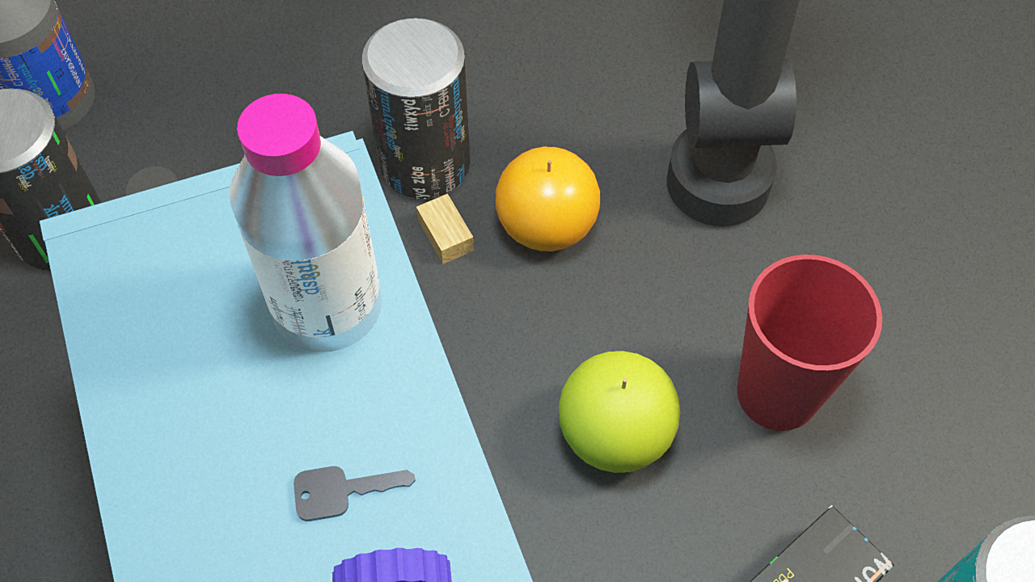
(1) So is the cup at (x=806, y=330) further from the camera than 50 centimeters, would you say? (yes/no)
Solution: Yes.
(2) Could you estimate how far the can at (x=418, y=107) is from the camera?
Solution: 74.9 centimeters.
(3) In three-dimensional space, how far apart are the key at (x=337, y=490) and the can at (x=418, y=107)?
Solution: 30.9 centimeters.
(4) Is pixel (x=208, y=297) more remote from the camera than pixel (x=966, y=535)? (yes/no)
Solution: No.
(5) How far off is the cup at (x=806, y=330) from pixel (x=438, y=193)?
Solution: 27.3 centimeters.
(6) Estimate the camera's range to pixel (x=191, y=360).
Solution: 55.3 centimeters.
